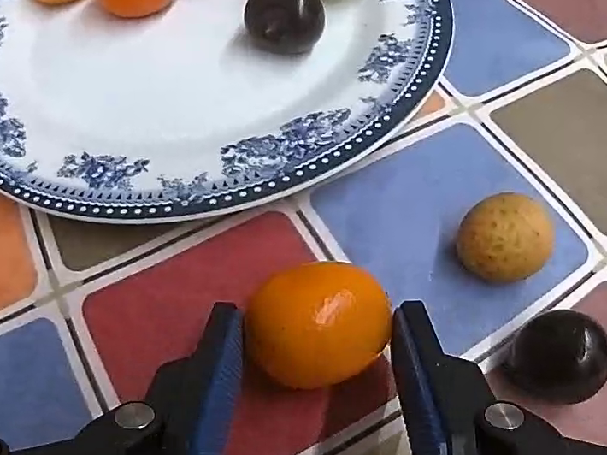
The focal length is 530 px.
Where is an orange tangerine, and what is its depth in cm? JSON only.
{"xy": [315, 322], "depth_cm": 11.1}
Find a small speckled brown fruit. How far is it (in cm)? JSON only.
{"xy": [505, 237], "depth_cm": 13.4}
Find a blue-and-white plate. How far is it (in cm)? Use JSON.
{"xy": [171, 174], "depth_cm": 15.4}
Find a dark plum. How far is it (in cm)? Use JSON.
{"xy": [560, 353], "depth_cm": 11.4}
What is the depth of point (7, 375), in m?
0.124
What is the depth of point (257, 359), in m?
0.119
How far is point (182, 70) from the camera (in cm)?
19.2
